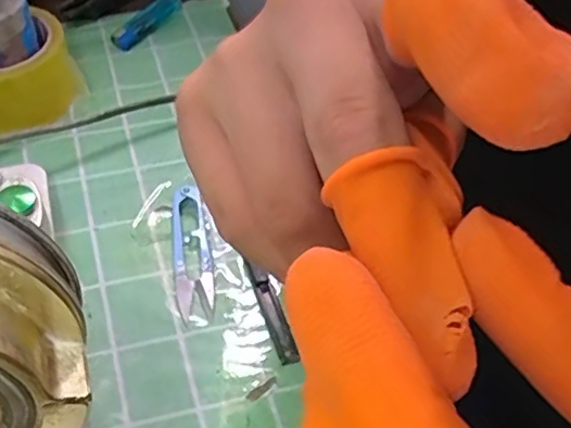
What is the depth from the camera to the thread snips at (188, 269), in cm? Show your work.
Opposite edges: (183, 185), (190, 320)
Physical span parallel to the image plane ≈ 8.5 cm
Span in pixels = √((190 - 183)² + (320 - 185)²) = 135 px
Focal length ≈ 630 px
Distance = focal length × physical span / span in pixels = 630 × 8.5 / 135 = 39.7 cm
